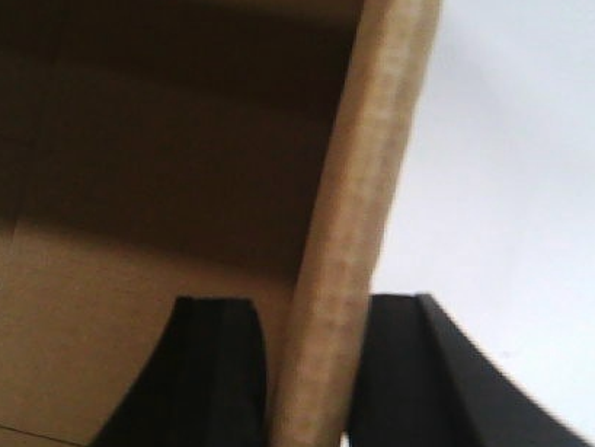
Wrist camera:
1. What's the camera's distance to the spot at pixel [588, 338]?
Depth: 35.4 centimeters.
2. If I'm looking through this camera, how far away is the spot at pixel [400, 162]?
The depth is 8.3 centimeters.
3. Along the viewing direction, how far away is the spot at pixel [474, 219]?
I'd say 35.3 centimeters.
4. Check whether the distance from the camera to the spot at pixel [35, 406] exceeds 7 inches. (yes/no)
Yes
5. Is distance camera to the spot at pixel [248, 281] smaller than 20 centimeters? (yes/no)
No
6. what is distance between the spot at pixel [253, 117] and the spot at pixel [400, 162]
The distance is about 25.2 centimeters.
